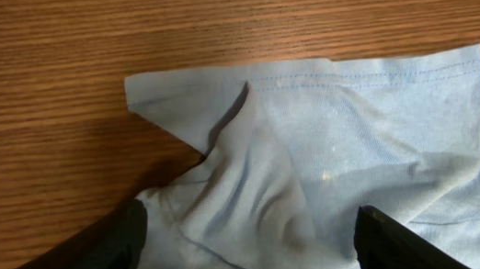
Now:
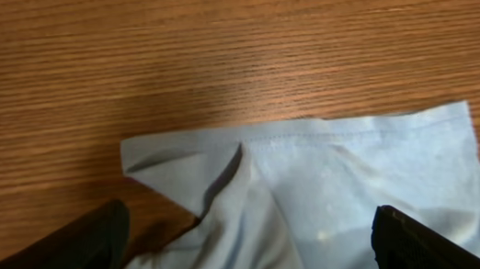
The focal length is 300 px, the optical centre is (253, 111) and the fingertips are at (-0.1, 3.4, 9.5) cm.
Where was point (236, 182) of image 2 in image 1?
[242, 121]
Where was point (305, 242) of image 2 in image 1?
[309, 181]
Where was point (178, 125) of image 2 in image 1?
[184, 63]
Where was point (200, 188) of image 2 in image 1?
[206, 126]
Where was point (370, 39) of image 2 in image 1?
out of view
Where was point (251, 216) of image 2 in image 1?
[256, 153]
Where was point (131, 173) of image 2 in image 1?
[136, 109]
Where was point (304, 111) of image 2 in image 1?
[312, 52]
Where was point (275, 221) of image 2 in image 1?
[280, 159]
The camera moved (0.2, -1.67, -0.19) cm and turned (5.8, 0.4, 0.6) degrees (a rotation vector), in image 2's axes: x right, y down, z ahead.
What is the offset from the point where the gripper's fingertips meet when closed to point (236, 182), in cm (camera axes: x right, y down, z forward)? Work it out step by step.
Same point in image 1: (242, 121)
Lens distortion: small
Corrected for the turn = (242, 121) rotated by (-5.8, -0.4, -0.6) degrees = (240, 152)
Parallax in y = 152 - 182 = -30 px
Pixels from centre = 152 - 111 = 41 px
Depth = (focal length * move down - pixels from centre * move ahead) / parallax = (300 * (-1.67) - 41 * (-0.19)) / (-30) = (-501 - (-7.79)) / (-30) = -493.21 / (-30) = 16.4 cm
Right of the camera = (x - centre x) * depth / focal length = (236 - 253) * 16.4 / 300 = -0.9 cm
Down from the camera = (y - centre y) * depth / focal length = (182 - 111) * 16.4 / 300 = 3.9 cm
From the fingertips = (right, down, depth) - fingertips = (-0.9, 3.9, 16.4) - (-0.1, 3.4, 9.5) = (-0.8, 0.5, 6.9) cm
Between the fingers? no
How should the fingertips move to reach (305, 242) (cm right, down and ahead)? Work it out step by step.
Same point in image 1: (309, 181)
Lens distortion: small
Corrected for the turn = (309, 181) rotated by (-5.8, -0.4, -0.6) degrees = (309, 213)
Parallax in y = 213 - 242 = -29 px
Pixels from centre = 213 - 111 = 102 px
Depth = (focal length * move down - pixels from centre * move ahead) / parallax = (300 * (-1.67) - 102 * (-0.19)) / (-29) = (-501 - (-19.38)) / (-29) = -481.62 / (-29) = 16.6 cm
Right of the camera ≈ 2.9 cm
Down from the camera ≈ 7.4 cm
From the fingertips = (right, down, depth) - fingertips = (2.9, 7.4, 16.6) - (-0.1, 3.4, 9.5) = (3.0, 4.0, 7.1) cm
Between the fingers? no
